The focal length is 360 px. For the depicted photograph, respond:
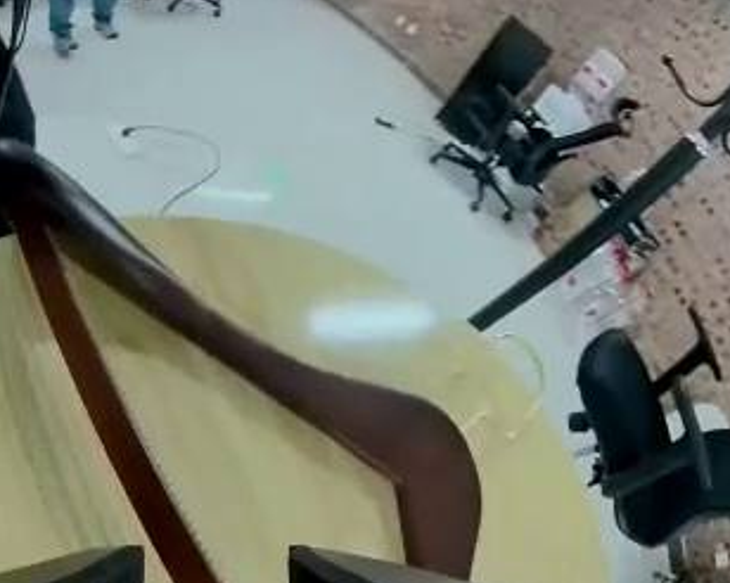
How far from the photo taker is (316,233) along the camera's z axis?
92.11 inches

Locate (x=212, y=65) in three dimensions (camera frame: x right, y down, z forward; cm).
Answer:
(-124.6, -224.4, 307.3)

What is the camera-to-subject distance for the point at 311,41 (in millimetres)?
4711

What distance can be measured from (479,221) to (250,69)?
8.656ft

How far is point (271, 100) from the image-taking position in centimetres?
310.9

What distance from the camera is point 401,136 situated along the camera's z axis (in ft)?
12.967

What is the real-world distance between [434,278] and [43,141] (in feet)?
9.212

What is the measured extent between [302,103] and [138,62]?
152.6cm

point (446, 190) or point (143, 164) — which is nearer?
point (143, 164)

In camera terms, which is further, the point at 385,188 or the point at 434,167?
the point at 434,167

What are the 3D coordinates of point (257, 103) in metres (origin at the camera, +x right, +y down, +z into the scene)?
(-0.809, -1.671, 2.974)

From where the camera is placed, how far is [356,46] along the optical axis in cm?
548.6

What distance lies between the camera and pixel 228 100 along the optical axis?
279.3 centimetres

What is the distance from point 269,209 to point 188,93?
4.617 feet

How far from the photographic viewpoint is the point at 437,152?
13.513 feet

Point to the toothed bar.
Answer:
(138, 453)

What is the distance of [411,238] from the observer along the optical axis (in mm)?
2889

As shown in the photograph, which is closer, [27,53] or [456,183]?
[27,53]
